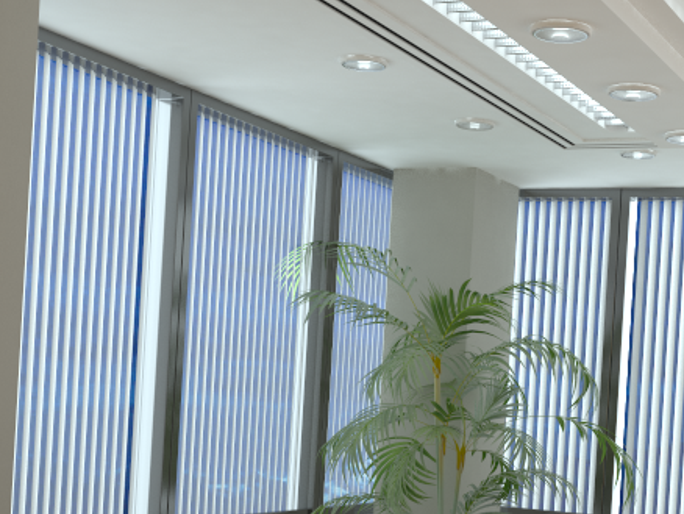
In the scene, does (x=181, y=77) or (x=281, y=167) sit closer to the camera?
(x=181, y=77)

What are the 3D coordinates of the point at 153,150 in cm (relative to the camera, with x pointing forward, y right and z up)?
(735, -97, 54)

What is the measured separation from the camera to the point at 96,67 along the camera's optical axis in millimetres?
6799

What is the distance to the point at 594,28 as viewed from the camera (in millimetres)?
5006

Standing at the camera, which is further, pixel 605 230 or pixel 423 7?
pixel 605 230

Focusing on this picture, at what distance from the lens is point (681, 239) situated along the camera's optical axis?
30.8 feet

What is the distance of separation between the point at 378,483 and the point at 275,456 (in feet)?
3.59

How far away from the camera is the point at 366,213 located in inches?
373

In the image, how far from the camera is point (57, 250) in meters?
6.67

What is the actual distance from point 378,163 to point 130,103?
242cm

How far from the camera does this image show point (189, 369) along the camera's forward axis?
762cm

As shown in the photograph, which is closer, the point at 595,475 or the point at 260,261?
the point at 260,261

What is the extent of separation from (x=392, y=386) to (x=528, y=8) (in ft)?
15.4

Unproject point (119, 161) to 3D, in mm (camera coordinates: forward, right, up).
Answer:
(7014, -1090, 458)

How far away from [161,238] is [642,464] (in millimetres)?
3874

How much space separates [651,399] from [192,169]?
12.4 feet

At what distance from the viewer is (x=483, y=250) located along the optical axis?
362 inches

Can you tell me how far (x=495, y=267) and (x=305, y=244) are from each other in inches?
58.4

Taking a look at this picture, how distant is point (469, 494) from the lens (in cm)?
904

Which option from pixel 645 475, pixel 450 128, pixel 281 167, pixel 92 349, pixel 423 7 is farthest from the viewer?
pixel 645 475

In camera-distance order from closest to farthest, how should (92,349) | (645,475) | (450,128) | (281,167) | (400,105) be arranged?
(92,349), (400,105), (450,128), (281,167), (645,475)

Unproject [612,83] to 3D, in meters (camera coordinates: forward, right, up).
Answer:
(5.78, 1.13, 0.72)

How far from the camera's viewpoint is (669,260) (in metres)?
9.41
